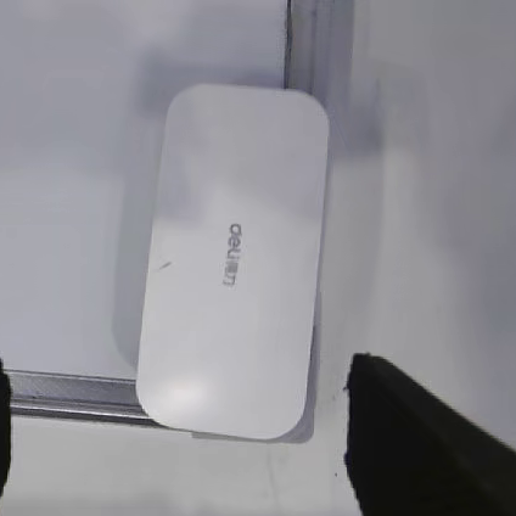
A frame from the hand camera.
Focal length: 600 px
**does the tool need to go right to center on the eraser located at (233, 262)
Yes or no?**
Yes.

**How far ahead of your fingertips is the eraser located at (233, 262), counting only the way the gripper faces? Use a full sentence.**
Along the tool axis, the eraser located at (233, 262) sits beyond the tool tip by 9.7 centimeters.

